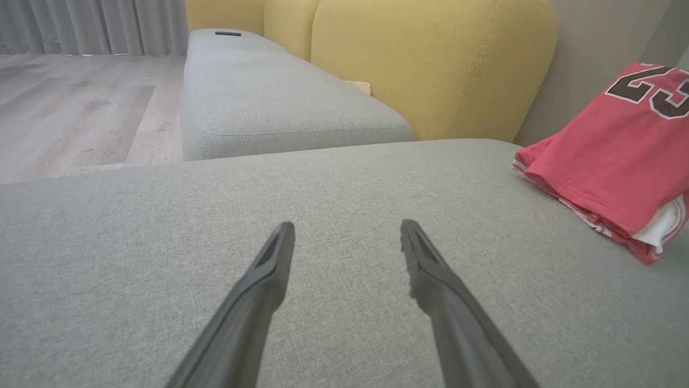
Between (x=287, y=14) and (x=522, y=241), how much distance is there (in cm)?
201.2

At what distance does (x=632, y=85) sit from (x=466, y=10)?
1.397 ft

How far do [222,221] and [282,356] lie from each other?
0.132 meters

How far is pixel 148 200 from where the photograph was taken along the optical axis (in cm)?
25.5

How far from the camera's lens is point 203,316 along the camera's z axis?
16.3cm

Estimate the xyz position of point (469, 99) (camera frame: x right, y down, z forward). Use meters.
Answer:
(0.310, -0.234, 0.672)

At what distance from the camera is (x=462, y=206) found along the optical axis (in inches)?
11.93

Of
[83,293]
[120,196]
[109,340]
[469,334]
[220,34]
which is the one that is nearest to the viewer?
[469,334]

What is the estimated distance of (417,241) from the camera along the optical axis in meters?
0.090

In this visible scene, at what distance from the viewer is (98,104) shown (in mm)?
1500

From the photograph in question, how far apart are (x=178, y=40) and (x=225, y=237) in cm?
369.1

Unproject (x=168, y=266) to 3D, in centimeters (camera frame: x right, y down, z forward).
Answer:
(-12.8, 5.3, 19.1)

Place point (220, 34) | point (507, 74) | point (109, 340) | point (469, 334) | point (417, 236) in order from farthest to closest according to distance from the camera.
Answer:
point (220, 34)
point (507, 74)
point (109, 340)
point (417, 236)
point (469, 334)

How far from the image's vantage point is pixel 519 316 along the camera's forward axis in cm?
19.5

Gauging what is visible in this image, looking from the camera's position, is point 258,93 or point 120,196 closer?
point 120,196

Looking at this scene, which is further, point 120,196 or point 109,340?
point 120,196

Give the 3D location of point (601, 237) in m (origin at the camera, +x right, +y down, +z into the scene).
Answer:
(0.304, 0.051, 0.302)

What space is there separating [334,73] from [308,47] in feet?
1.348

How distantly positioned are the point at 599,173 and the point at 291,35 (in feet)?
6.002

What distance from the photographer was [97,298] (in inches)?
6.44

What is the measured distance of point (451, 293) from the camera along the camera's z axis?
6.9 centimetres

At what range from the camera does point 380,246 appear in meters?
0.232

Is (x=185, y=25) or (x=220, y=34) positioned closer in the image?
(x=220, y=34)
